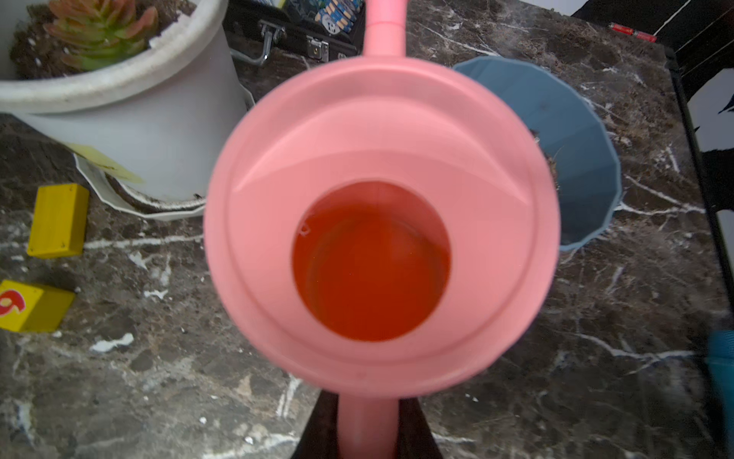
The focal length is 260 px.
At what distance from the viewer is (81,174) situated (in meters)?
0.247

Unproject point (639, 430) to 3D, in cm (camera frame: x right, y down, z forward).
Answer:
(26.9, 17.6, 25.0)

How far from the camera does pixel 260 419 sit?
212mm

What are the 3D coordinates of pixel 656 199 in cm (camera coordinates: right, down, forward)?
(38.3, -4.5, 33.5)

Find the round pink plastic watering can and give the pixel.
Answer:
[381,167]

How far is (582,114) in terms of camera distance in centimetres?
18.8

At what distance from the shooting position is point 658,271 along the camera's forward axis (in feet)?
0.998

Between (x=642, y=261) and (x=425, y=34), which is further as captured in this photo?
(x=425, y=34)

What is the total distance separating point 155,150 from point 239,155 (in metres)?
0.141

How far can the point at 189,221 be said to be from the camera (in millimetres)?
248

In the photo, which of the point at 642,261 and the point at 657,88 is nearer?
the point at 642,261

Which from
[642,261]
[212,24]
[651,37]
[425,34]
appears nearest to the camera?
[212,24]

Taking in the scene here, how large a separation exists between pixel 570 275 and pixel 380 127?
0.322 meters

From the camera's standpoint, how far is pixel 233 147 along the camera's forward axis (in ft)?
0.219

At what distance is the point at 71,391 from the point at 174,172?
0.182m

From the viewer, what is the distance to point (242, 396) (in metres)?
0.215

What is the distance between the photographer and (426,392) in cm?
5.1

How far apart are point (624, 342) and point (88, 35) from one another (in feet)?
1.700
